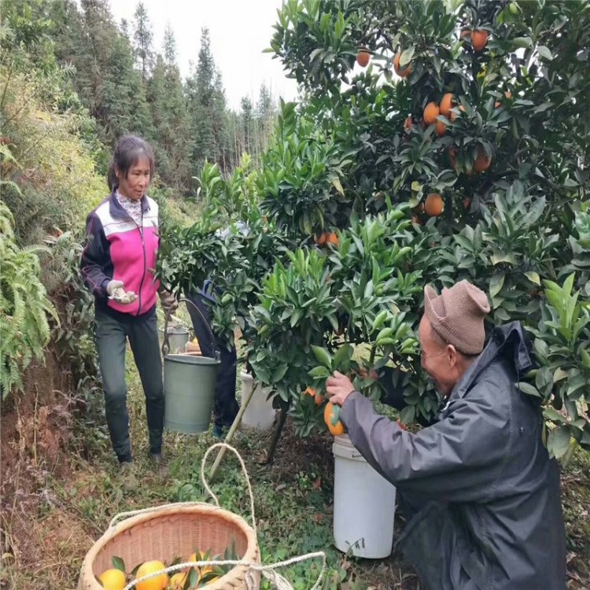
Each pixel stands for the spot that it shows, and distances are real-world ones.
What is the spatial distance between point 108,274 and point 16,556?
4.81ft

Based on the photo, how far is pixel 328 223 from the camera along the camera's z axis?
9.95 feet

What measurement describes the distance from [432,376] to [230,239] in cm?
147

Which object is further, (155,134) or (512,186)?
(155,134)

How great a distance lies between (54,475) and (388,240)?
2154mm

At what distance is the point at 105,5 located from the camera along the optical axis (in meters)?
15.8

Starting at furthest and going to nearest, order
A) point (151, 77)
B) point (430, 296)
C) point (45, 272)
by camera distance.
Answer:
point (151, 77) → point (45, 272) → point (430, 296)

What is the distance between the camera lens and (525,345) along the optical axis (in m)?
1.93

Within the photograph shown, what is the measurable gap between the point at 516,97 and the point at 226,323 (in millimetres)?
1851

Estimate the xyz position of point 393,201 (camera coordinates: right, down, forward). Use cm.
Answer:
(53, -50, 296)

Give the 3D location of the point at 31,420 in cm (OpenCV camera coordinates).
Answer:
(-135, 65, 281)

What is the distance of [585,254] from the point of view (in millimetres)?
2098

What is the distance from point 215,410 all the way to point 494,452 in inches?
109

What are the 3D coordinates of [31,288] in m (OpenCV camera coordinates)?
(-1.21, -0.03, 2.50)

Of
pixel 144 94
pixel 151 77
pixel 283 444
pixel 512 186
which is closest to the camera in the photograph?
pixel 512 186

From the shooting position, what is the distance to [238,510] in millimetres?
3125

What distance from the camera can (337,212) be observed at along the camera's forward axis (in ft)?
10.1

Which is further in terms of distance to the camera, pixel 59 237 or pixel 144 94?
pixel 144 94

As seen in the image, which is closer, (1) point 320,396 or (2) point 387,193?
(1) point 320,396

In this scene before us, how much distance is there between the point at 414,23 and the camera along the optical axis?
252 centimetres

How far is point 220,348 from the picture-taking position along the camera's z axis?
389 cm

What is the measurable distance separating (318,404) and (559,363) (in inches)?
42.0

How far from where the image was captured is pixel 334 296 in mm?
2396
